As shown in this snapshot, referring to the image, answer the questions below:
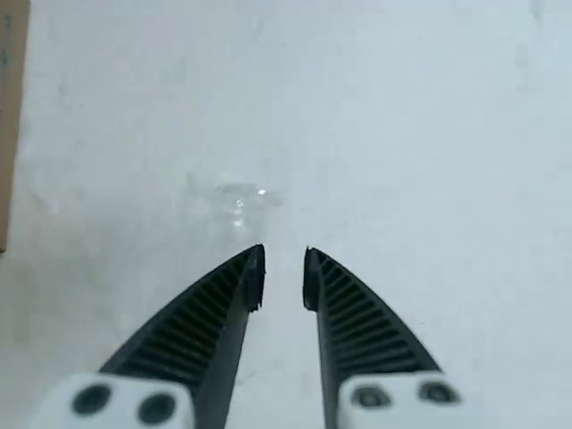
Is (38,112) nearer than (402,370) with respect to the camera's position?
No

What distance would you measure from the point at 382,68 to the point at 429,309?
190 millimetres

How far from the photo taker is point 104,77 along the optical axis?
10.19 inches

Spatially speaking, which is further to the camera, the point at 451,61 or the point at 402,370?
the point at 451,61

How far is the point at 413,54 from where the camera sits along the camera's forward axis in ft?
1.104

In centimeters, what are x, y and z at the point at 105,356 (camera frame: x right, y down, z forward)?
(-9.7, 7.3, 20.9)

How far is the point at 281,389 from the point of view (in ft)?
0.734

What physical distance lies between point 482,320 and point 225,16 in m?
0.280

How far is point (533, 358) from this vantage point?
0.874 ft

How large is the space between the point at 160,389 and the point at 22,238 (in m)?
0.188

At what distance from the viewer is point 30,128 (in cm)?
23.6

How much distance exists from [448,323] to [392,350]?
191mm

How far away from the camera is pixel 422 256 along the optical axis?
270 mm

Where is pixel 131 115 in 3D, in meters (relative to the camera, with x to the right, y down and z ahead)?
(-0.102, -0.063, 0.256)

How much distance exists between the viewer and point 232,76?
0.284 meters

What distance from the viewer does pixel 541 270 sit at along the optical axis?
290 millimetres

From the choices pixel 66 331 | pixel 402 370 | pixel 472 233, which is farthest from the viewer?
pixel 472 233

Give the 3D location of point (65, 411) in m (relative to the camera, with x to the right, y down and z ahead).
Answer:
(-0.039, 0.034, 0.069)

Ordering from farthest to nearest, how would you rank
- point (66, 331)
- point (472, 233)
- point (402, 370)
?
1. point (472, 233)
2. point (66, 331)
3. point (402, 370)

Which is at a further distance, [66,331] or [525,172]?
[525,172]

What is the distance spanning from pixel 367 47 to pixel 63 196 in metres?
0.247

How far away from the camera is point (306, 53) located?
0.307 meters

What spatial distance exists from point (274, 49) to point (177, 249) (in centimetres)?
16.7
